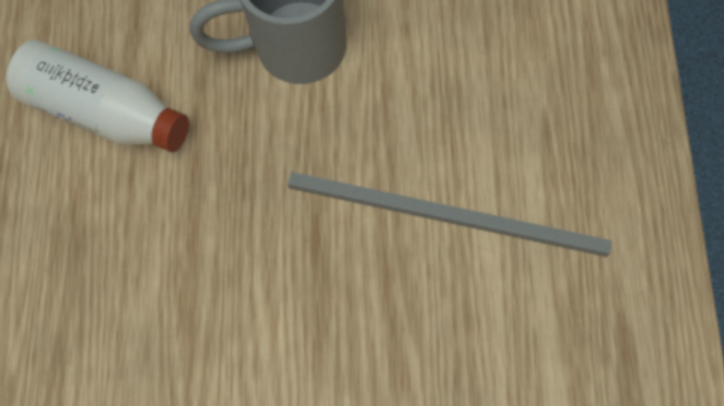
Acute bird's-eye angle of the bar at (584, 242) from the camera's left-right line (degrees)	14
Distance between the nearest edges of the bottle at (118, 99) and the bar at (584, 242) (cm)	8.4
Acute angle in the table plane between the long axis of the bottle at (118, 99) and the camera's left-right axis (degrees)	25
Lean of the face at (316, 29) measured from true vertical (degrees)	0
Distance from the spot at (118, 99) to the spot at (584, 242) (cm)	34.9
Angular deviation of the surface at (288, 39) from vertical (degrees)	0
